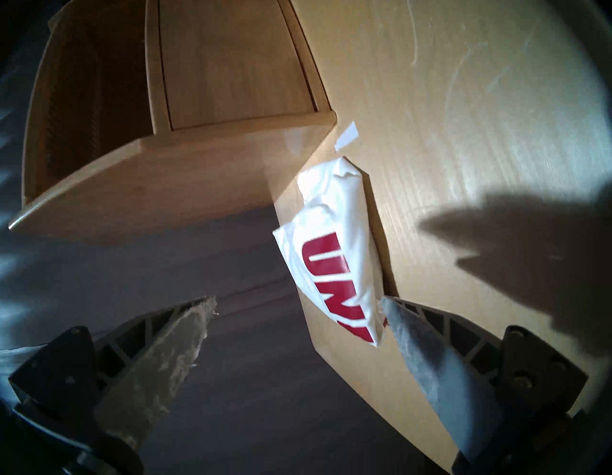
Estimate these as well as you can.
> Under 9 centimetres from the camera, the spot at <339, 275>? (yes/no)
No.
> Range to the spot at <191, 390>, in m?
0.945 metres.
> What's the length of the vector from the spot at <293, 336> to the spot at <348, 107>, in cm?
106.5 centimetres.
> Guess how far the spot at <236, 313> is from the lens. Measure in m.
1.032 metres.
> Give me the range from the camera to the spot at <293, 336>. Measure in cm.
108.5 centimetres.
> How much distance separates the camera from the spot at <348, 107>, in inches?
8.0 inches.
